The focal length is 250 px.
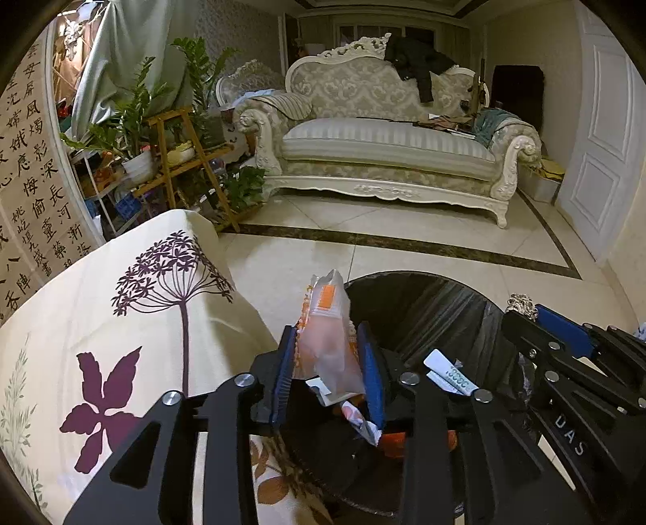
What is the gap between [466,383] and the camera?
0.23 m

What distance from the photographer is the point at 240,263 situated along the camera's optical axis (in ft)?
3.81

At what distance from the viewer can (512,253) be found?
1132mm

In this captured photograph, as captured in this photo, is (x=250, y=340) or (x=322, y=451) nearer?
(x=322, y=451)

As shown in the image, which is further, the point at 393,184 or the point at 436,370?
the point at 393,184

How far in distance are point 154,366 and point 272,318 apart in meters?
0.80

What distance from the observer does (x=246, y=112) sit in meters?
1.20

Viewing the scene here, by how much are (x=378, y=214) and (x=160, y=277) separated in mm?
1349

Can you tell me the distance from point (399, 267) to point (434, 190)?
0.58 meters

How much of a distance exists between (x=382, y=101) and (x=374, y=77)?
0.22m

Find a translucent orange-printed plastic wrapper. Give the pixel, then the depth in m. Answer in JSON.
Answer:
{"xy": [329, 335], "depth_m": 0.118}

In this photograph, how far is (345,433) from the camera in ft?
0.65

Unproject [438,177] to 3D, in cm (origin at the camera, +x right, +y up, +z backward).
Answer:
(64.4, 53.6, -124.2)

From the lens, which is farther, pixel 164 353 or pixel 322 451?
pixel 322 451

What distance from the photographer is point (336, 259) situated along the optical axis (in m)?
1.16

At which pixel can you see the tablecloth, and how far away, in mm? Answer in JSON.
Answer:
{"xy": [121, 307], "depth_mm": 177}

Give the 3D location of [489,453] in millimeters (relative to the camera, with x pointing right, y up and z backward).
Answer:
(42, -47, -40)

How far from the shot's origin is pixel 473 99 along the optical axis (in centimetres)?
120.8

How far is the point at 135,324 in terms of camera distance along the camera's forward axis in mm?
165
